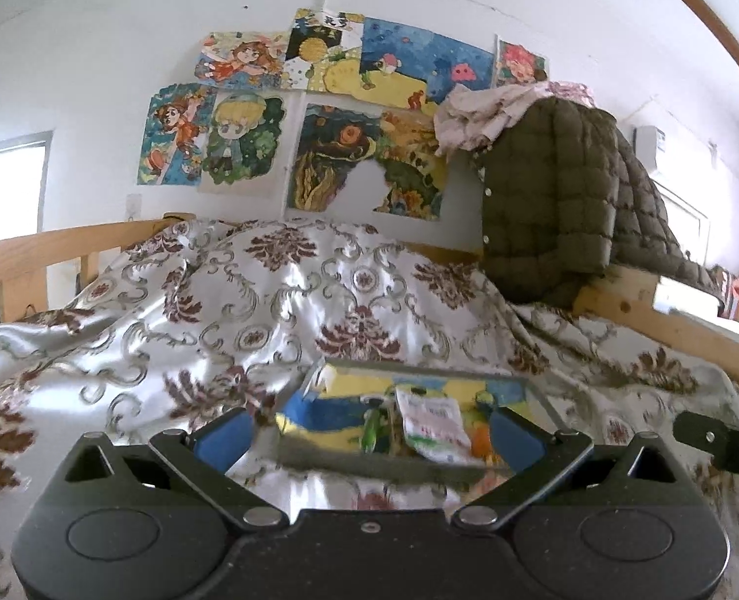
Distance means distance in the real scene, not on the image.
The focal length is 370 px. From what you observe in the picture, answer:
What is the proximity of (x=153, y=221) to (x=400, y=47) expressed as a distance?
1.006 meters

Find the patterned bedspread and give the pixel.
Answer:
(278, 298)

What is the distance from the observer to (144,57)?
0.934m

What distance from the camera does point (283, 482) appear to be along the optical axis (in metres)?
0.304

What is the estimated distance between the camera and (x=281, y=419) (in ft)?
1.199

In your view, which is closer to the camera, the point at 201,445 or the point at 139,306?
the point at 201,445

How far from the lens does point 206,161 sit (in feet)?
3.542

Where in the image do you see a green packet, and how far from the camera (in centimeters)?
[369,428], 44.1 centimeters

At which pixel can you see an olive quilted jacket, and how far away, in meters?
[553, 204], 0.835 meters

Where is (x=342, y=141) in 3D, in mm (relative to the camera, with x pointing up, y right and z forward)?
(531, -91, 1143)

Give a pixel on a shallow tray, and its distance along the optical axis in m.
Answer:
(367, 467), 0.337 m

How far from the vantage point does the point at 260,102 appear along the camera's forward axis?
3.496 ft

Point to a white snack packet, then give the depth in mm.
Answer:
(433, 423), 414 mm

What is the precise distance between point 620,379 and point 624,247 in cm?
41.5

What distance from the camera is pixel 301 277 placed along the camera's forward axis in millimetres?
726

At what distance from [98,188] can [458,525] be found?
1.459 metres

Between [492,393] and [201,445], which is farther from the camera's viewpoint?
[492,393]

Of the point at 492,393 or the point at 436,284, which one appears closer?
the point at 492,393

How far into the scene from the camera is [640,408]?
0.430 meters

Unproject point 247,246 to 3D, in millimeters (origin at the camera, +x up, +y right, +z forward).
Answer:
(122, -272, 783)

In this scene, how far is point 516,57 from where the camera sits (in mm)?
1158

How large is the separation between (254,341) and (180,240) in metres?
0.471
